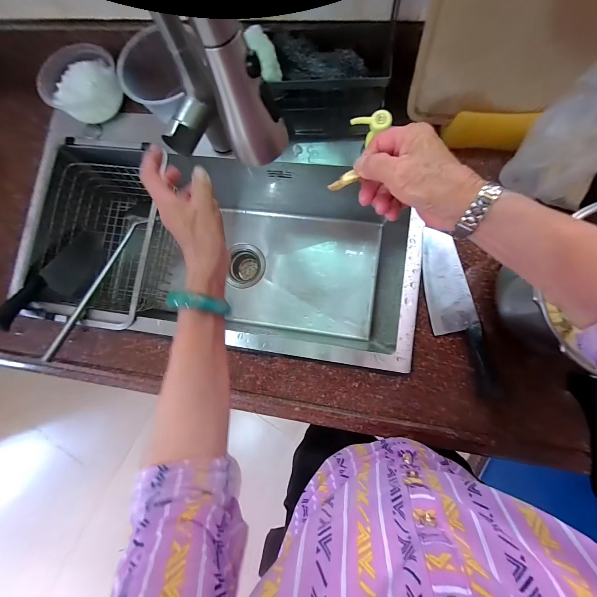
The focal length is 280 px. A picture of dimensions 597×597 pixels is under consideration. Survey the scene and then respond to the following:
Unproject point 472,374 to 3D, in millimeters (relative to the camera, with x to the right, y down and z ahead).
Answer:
(259, 112, 413)

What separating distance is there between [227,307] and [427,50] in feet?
1.34

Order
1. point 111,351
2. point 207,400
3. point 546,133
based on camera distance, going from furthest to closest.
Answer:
point 111,351, point 546,133, point 207,400

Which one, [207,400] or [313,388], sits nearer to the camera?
[207,400]

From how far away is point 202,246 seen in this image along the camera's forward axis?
0.881 feet

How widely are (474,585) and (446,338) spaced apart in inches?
12.15

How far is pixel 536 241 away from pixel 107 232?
74.4 centimetres

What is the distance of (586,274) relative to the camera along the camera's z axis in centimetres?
18.8

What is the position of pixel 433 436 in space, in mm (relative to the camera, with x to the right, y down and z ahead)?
(200, 204, 413)

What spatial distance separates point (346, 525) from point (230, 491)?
11.0cm

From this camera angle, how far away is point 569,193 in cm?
39.1

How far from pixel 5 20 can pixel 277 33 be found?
1.665 feet

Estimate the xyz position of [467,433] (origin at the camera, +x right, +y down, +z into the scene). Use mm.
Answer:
(245, 197, 404)

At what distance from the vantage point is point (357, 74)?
402 millimetres

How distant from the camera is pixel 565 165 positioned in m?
0.37

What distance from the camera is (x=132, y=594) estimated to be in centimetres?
16.5

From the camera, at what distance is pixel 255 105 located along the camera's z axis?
0.20 metres

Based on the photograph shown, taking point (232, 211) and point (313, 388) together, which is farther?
point (232, 211)

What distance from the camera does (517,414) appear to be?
407 mm

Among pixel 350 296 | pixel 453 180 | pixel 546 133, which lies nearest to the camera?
pixel 453 180

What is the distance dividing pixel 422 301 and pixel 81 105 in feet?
2.23

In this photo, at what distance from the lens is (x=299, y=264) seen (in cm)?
66.9
